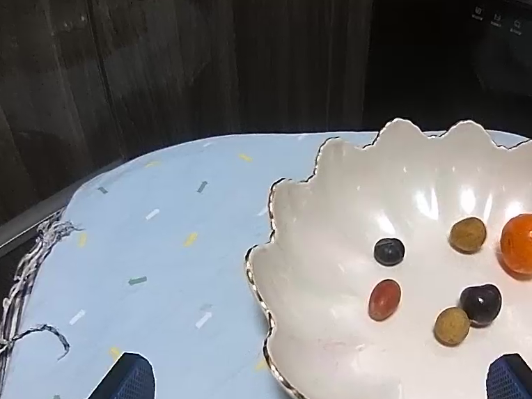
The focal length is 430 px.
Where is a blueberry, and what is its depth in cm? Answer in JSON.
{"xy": [388, 251], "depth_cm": 30.3}
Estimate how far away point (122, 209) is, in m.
0.350
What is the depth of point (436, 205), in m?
0.332
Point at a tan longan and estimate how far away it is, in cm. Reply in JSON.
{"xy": [467, 234], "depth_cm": 30.6}
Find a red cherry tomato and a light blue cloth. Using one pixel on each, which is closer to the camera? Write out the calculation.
Red cherry tomato: pixel (384, 300), depth ≈ 27.1 cm
Light blue cloth: pixel (158, 252), depth ≈ 31.9 cm
Compare the depths: 27.1 < 31.9
Answer: red cherry tomato
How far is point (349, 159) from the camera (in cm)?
31.3
